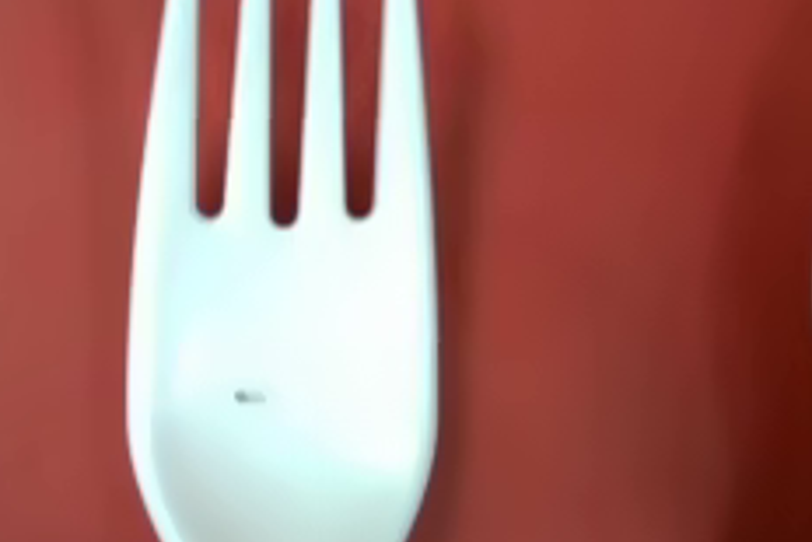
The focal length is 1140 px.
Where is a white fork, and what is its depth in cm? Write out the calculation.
Pixel: (278, 312)
Opposite edges: (127, 407), (435, 407)
Span in the image = 435 - 127 = 308 px
Real span ≈ 2.5 cm
Depth = focal length · real span / span in the image = 1140 · 2.5 / 308 = 9.3 cm
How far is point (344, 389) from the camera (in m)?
0.09
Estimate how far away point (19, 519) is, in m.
0.10
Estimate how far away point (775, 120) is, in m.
0.10
